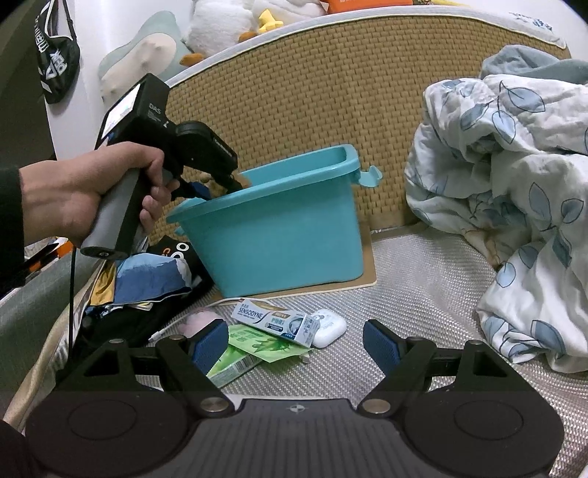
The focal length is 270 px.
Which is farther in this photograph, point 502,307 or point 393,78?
point 393,78

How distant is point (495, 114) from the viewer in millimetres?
173

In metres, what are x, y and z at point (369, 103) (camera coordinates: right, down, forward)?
(0.137, -0.286, 0.426)

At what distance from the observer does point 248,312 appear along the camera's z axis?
12.31 inches

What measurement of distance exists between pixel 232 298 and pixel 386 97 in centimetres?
43.8

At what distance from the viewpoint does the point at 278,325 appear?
0.885ft

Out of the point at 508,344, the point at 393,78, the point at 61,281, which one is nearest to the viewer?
the point at 508,344

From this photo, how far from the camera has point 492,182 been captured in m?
0.232

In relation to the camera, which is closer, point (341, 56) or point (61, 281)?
point (61, 281)

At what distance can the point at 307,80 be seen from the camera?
43.1 centimetres

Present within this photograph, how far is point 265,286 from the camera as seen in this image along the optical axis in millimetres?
381

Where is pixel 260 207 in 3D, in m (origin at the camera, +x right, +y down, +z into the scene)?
(-0.039, -0.062, 0.311)

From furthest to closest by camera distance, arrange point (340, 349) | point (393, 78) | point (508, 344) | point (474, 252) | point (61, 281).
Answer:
1. point (393, 78)
2. point (61, 281)
3. point (474, 252)
4. point (340, 349)
5. point (508, 344)

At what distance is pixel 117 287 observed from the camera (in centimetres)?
40.4

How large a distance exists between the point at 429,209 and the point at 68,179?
421 mm

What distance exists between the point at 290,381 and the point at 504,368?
0.676 ft

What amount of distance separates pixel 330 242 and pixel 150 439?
30.4 centimetres

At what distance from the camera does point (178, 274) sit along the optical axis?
17.28 inches

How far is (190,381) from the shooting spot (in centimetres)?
6.3

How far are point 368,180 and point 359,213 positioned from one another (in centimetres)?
16.0

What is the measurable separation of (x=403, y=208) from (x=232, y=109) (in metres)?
0.380

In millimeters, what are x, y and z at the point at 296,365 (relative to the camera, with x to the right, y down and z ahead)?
(1, 102, 256)
